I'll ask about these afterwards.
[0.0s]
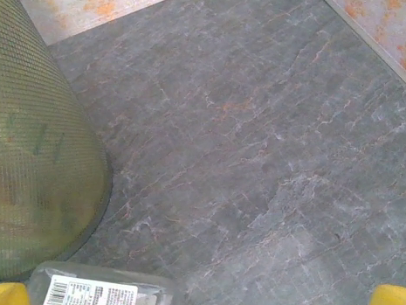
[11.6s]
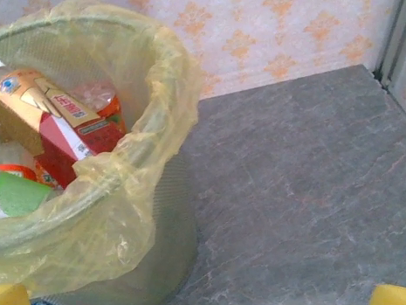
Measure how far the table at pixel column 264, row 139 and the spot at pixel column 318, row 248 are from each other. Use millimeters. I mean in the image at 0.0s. 139
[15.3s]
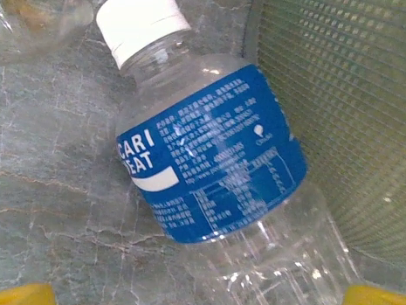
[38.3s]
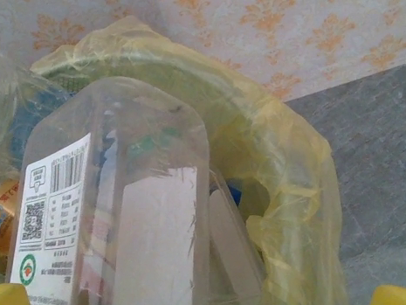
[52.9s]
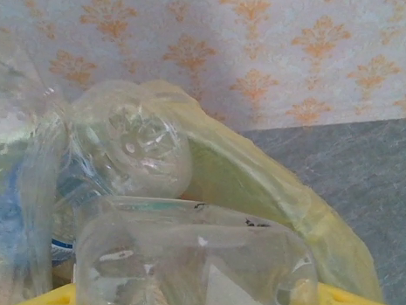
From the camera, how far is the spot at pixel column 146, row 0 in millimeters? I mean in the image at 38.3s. 344
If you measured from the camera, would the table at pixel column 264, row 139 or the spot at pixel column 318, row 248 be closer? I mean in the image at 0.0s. spot at pixel column 318, row 248
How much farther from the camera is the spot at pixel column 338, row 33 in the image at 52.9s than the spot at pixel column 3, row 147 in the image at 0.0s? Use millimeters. 134
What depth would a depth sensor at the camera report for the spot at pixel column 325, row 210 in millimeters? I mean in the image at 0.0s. 351
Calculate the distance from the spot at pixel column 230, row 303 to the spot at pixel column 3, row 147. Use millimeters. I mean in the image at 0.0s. 236
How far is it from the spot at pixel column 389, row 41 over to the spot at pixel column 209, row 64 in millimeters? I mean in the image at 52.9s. 197
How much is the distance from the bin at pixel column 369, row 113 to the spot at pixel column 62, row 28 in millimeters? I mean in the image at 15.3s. 130
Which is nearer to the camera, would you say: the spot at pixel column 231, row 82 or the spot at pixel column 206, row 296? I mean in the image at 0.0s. spot at pixel column 206, row 296
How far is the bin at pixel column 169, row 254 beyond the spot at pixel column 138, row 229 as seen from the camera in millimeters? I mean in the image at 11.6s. 142
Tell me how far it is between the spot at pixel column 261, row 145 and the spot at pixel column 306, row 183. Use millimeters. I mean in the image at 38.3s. 28
